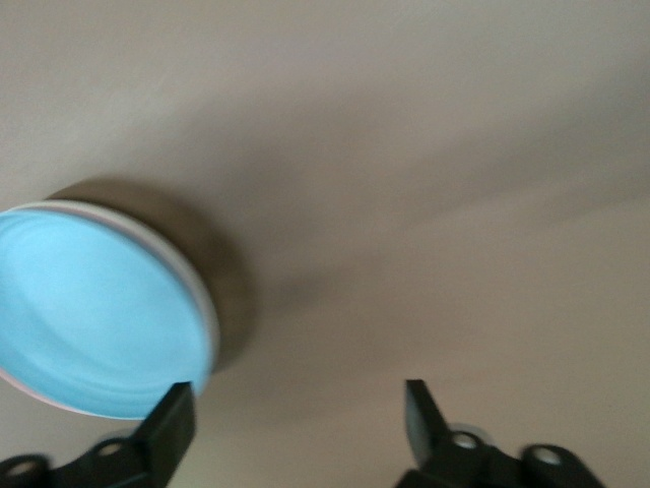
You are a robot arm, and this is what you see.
how far left or right do the fingers have to go to be in line with the blue plate located at <91, 315>
(in centimetres) Reply in plain English.
Answer:
The sideways correction needed to align the end effector with the blue plate located at <91, 315> is 16.7 centimetres left.
How far forward of the tool tip is the blue plate located at <91, 315>, along the tool axis in centimetres? Reply in plain English.
Answer:
The forward offset of the blue plate located at <91, 315> from the gripper's fingertips along the gripper's axis is 13.4 centimetres.
